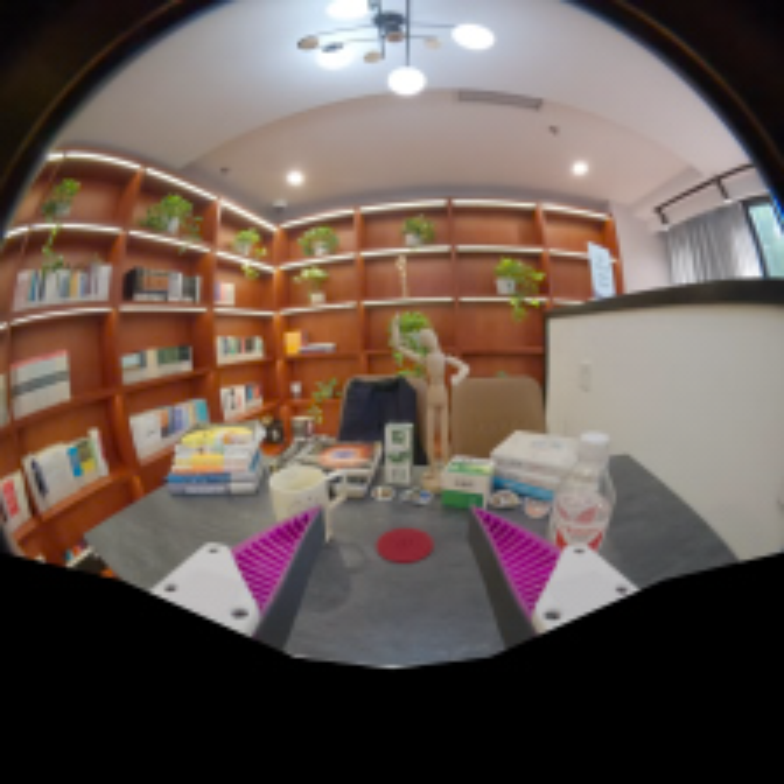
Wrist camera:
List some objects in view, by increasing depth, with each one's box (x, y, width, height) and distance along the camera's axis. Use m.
clear plastic bottle: [550, 430, 66, 120], 0.221 m
red round coaster: [378, 528, 56, 36], 0.438 m
white mug: [270, 466, 80, 76], 0.464 m
green and white box: [441, 455, 53, 53], 0.515 m
wooden mannequin figure: [392, 315, 77, 175], 0.611 m
green and white box: [385, 424, 28, 62], 0.619 m
beige chair: [452, 374, 94, 84], 1.165 m
green potted plant: [402, 214, 32, 31], 2.245 m
green potted plant: [298, 228, 42, 28], 2.373 m
green potted plant: [294, 266, 35, 38], 2.481 m
wooden bookshelf: [0, 150, 623, 414], 2.732 m

